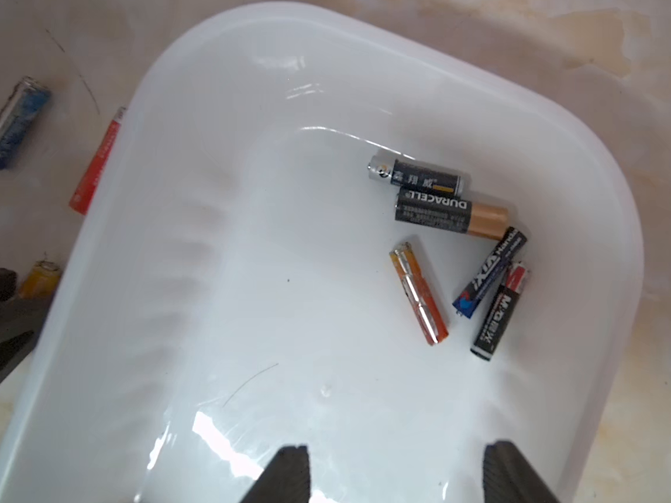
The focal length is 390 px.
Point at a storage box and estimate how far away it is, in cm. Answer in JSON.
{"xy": [117, 332], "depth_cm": 13.7}
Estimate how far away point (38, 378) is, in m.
0.117
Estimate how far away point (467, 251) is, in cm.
18.0
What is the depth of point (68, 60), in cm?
18.8
